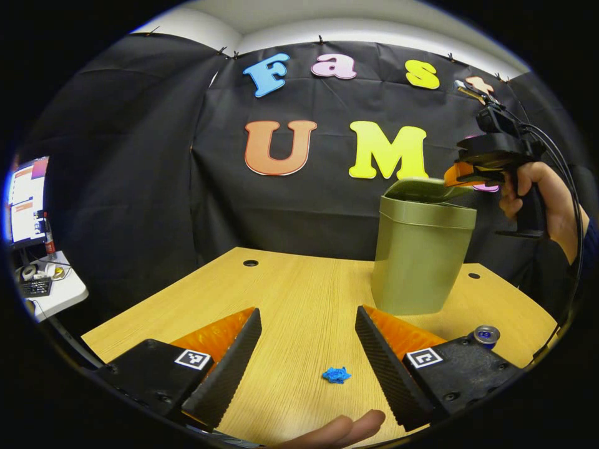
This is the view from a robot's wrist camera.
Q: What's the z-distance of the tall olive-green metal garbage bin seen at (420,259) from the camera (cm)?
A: 34.7 cm
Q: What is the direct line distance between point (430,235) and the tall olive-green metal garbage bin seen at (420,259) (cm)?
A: 5.9 cm
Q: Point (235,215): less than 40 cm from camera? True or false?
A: false
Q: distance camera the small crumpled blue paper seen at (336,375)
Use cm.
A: 20.9 cm
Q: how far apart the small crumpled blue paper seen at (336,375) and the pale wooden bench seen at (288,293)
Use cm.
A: 30.0 cm
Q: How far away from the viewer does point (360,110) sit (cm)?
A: 75.7 cm
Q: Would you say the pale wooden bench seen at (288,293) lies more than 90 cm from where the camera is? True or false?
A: false
